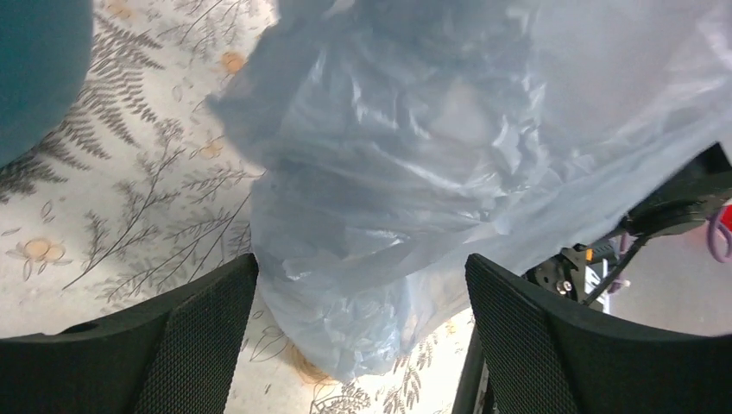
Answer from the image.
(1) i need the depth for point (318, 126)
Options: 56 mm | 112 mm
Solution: 112 mm
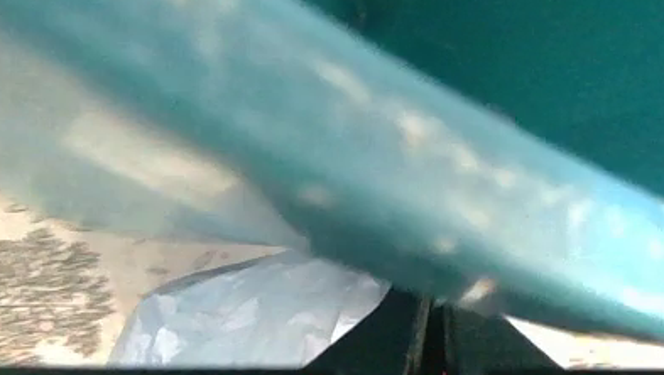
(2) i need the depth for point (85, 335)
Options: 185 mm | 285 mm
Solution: 285 mm
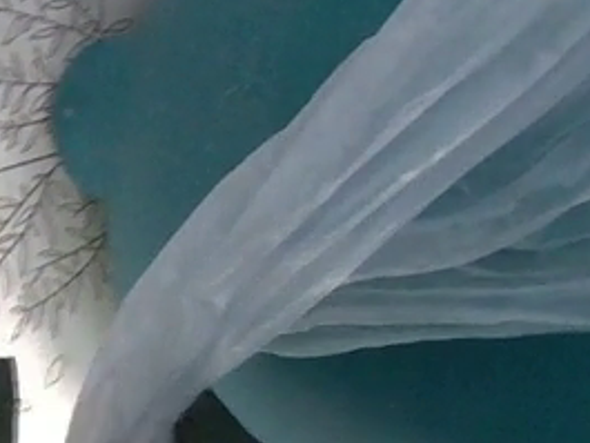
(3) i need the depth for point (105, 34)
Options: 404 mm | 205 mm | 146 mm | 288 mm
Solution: 205 mm
